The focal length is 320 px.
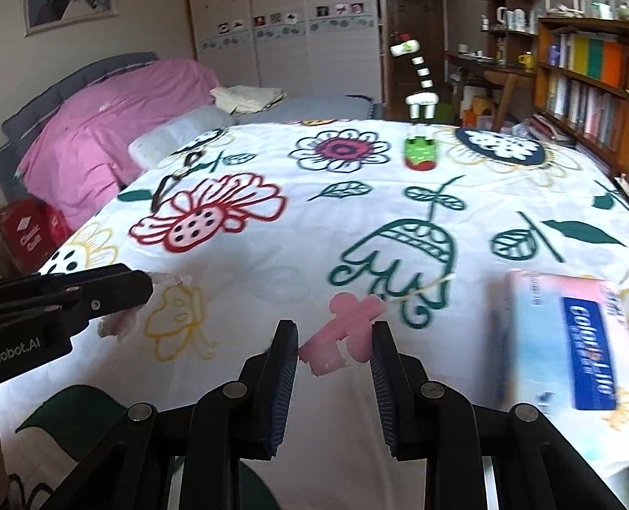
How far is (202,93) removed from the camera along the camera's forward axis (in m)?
2.035

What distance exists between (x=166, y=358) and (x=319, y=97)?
7.828 feet

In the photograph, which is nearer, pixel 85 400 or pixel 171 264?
pixel 85 400

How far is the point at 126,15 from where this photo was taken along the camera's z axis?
1.998m

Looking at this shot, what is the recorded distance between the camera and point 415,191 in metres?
0.333

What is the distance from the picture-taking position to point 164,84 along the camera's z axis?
69.00 inches

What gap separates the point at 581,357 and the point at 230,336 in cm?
22.3

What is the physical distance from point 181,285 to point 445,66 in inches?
211.40

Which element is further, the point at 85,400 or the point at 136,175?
the point at 136,175

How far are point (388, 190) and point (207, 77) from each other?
251.2 cm

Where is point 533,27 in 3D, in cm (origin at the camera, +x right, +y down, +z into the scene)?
(132.1, -139.2, 121.4)

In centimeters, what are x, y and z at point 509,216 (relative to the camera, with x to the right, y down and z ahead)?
(20.0, -3.9, 28.3)

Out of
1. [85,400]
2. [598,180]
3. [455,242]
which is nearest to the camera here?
[85,400]

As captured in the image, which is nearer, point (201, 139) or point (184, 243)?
point (184, 243)

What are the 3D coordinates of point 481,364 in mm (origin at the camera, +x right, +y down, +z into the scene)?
(106, 71, 175)

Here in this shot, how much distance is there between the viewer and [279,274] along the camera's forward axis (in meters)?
0.262

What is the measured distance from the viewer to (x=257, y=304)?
24.1 cm

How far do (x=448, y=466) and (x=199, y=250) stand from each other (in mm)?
291

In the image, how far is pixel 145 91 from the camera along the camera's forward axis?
1.585 m

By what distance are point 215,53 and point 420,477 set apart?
422.0 cm

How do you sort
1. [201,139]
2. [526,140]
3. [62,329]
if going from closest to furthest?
[62,329], [526,140], [201,139]

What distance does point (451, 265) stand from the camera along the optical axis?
0.803 feet

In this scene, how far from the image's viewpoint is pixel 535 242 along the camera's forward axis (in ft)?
0.814
